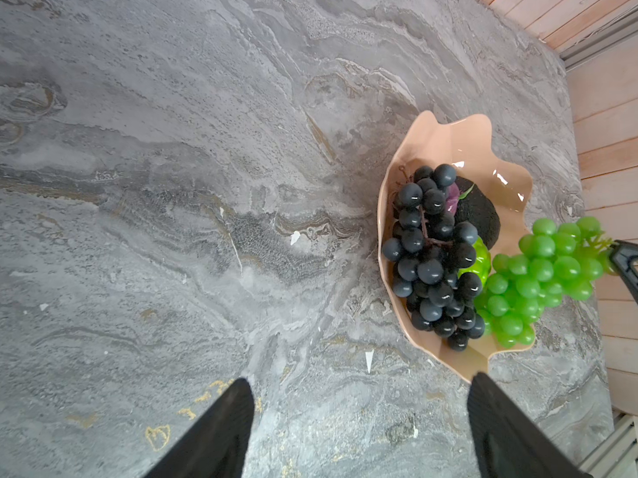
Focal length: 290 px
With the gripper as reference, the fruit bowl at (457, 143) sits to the right.
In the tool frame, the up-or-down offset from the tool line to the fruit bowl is 14 mm up.
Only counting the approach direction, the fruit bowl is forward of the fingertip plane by 272 mm.
